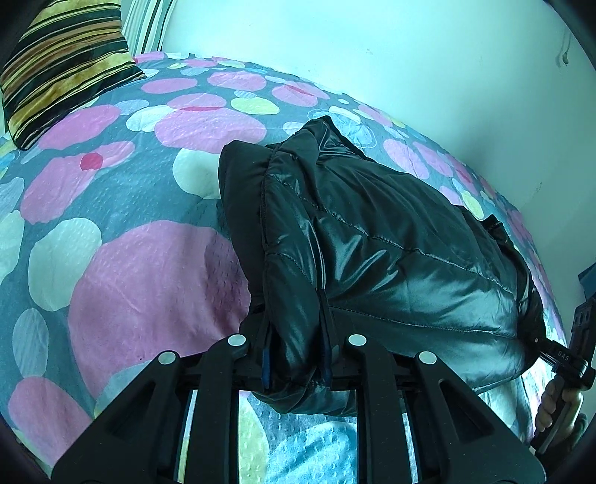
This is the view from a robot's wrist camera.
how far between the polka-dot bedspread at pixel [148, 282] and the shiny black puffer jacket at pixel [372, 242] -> 5.9 inches.
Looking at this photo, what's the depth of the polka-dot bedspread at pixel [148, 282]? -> 5.2 inches.
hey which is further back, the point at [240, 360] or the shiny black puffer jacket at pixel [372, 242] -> The shiny black puffer jacket at pixel [372, 242].
